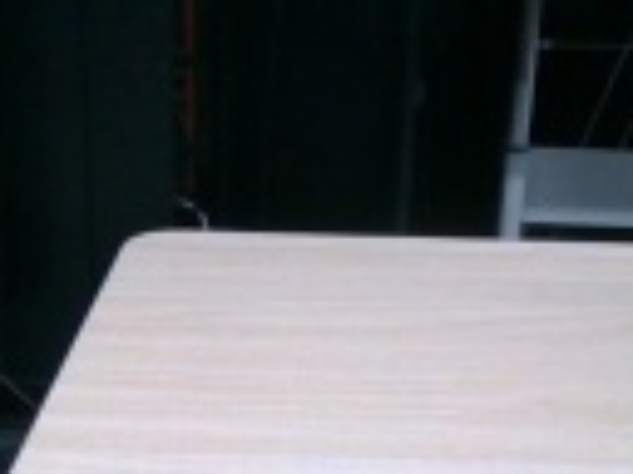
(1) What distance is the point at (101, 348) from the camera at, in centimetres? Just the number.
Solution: 38.4
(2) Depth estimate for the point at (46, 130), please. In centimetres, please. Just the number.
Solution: 156.5
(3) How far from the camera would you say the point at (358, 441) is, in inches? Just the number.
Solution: 12.7
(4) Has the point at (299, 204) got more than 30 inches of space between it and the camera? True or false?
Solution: True
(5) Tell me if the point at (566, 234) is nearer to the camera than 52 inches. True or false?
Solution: False
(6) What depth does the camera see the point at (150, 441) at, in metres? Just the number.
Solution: 0.318
